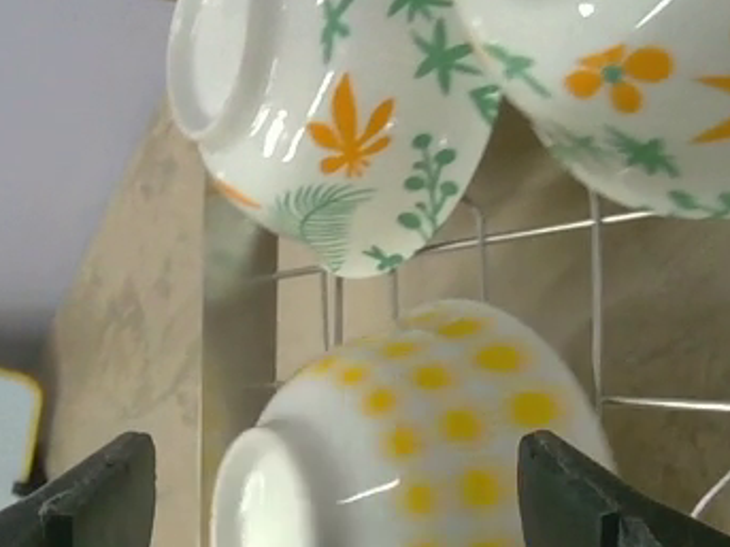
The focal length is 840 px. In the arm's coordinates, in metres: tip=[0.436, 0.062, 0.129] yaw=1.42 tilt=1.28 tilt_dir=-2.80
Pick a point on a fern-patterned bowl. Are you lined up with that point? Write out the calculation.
Fern-patterned bowl: pixel (335, 96)
Going straight down, the gripper lands at: (723, 450)
Gap right in the picture ≈ -0.040 m
Gap up in the picture ≈ 0.087 m
Picture right, in the arm's axes = (cos(yaw), sin(yaw)) = (cos(1.42), sin(1.42)) = (0.150, 0.989)
Picture up, in the arm's axes = (-sin(yaw), cos(yaw)) = (-0.989, 0.150)
Move = gap right × picture right + gap up × picture up = -0.040 × (0.150, 0.989) + 0.087 × (-0.989, 0.150) = (-0.092, -0.027) m
New position = tip + move = (0.436, 0.062) + (-0.092, -0.027) = (0.344, 0.035) m
Length of the move = √((-0.092)² + (-0.027)²) = 0.096 m
Lined up (within 0.02 m)? 0.096 ≥ 0.02, so no
